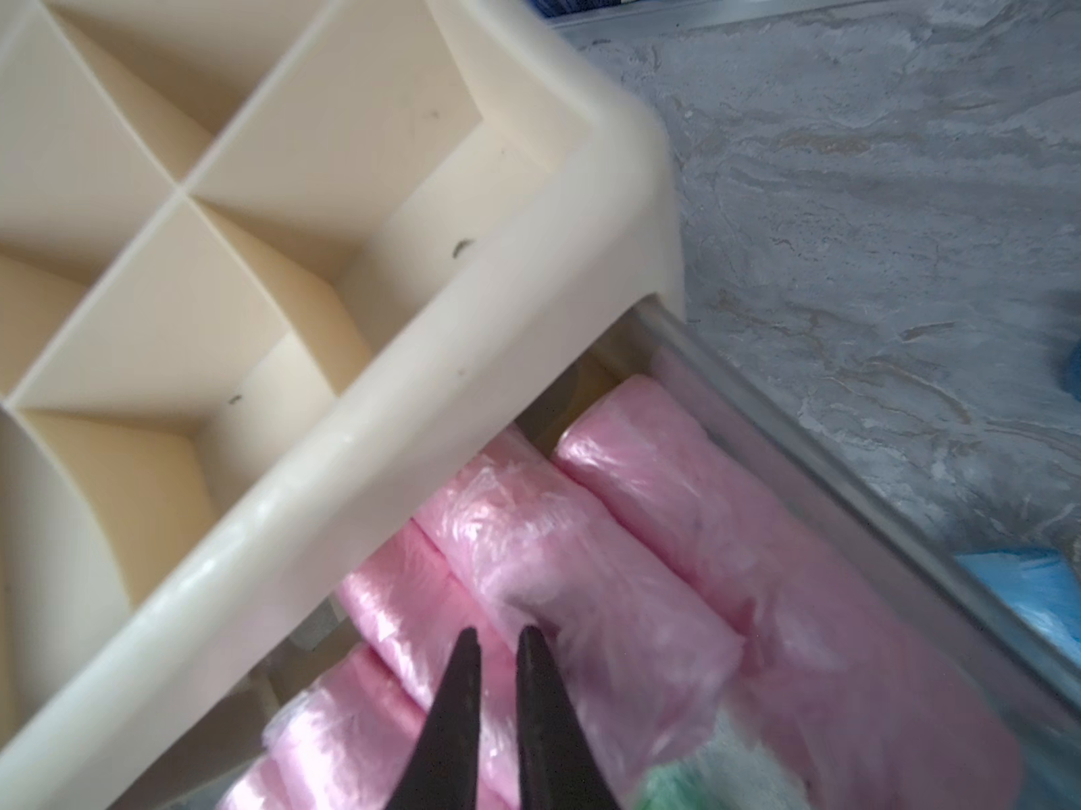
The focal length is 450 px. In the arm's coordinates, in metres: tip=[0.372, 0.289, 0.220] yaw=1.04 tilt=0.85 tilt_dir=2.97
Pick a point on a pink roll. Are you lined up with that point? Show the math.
Pink roll: at (858, 704)
Going straight down, the gripper lands at: (514, 650)
Error right in the picture: about 0.063 m
Error up in the picture: about -0.005 m
Picture right, in the arm's axes = (cos(yaw), sin(yaw)) = (cos(1.04), sin(1.04)) = (0.506, 0.862)
Picture up, in the arm's axes = (-sin(yaw), cos(yaw)) = (-0.862, 0.506)
Move = error right * picture right + error up * picture up = 0.063 * (0.506, 0.862) + (-0.005) * (-0.862, 0.506) = (0.036, 0.052) m
Target = tip + move = (0.372, 0.289) + (0.036, 0.052) = (0.408, 0.341) m
Length of the move = sqrt(0.036^2 + 0.052^2) = 0.063 m
Lined up (within 0.02 m)? 0.063 >= 0.02, so no
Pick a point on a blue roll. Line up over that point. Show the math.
Blue roll: at (1029, 575)
Going straight down, the gripper lands at: (514, 650)
Error right in the picture: about 0.168 m
Error up in the picture: about 0.013 m
Picture right, in the arm's axes = (cos(yaw), sin(yaw)) = (cos(1.04), sin(1.04)) = (0.506, 0.862)
Picture up, in the arm's axes = (-sin(yaw), cos(yaw)) = (-0.862, 0.506)
Move = error right * picture right + error up * picture up = 0.168 * (0.506, 0.862) + 0.013 * (-0.862, 0.506) = (0.074, 0.151) m
Target = tip + move = (0.372, 0.289) + (0.074, 0.151) = (0.446, 0.440) m
Length of the move = sqrt(0.074^2 + 0.151^2) = 0.168 m
Lined up before the move (within 0.02 m)? 0.168 >= 0.02, so no
